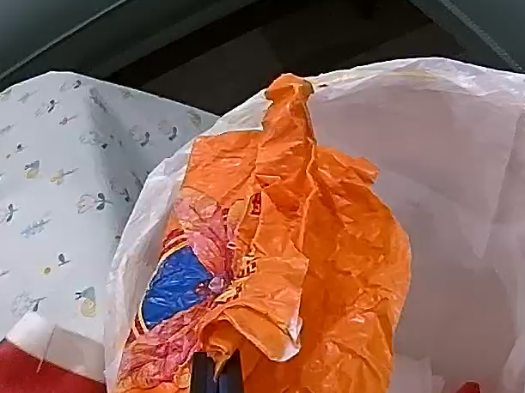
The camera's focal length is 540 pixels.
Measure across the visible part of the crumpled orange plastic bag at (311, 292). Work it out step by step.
Real span ≈ 7.8 cm
Edges: (158, 263), (401, 310)
Span in pixels = sqrt((401 - 158)^2 + (310 - 263)^2) = 248 px
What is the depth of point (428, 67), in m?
0.258
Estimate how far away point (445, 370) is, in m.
0.355
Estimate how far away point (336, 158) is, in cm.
17.4
